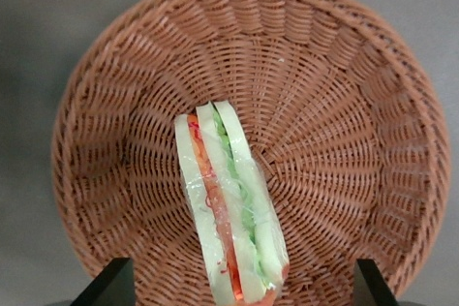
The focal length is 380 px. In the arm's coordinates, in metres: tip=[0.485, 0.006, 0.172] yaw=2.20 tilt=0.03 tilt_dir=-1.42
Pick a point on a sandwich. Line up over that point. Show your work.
Sandwich: pixel (232, 202)
Going straight down, the gripper lands at: (258, 208)
Error right in the picture ≈ -0.016 m
Error up in the picture ≈ 0.003 m
Picture right, in the arm's axes = (cos(yaw), sin(yaw)) = (cos(2.20), sin(2.20)) = (-0.589, 0.808)
Picture up, in the arm's axes = (-sin(yaw), cos(yaw)) = (-0.808, -0.589)
Move = error right × picture right + error up × picture up = -0.016 × (-0.589, 0.808) + 0.003 × (-0.808, -0.589) = (0.007, -0.015) m
Target = tip + move = (0.485, 0.006) + (0.007, -0.015) = (0.492, -0.009) m
Distance to move = √(0.007² + (-0.015)²) = 0.017 m
Already lined up (within 0.02 m)? 0.017 < 0.02, so yes
